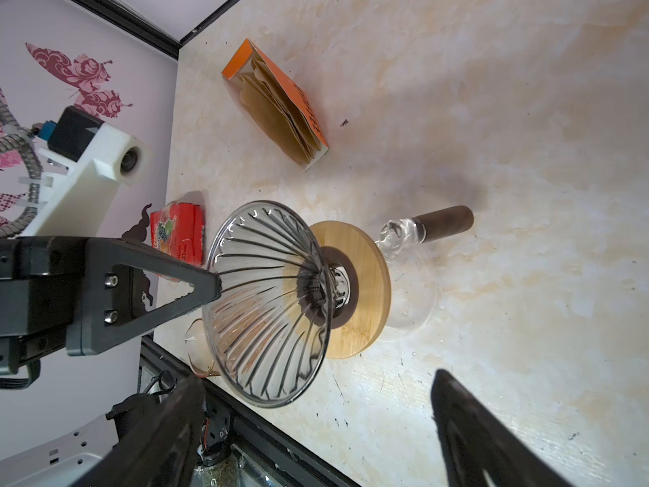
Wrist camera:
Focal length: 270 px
**Question:** To crop the brown paper coffee filters out of the photo while keeping the dripper, which edge should you trim from: top or bottom?
**Answer:** top

**Question:** With one ping from a sonar on the camera, would it pick up the echo off the brown paper coffee filters before the one off the dripper?
**Answer:** no

**Question:** Assuming identical actual sizes, which would cover more pixels: the dripper or the brown paper coffee filters?
**Answer:** the dripper

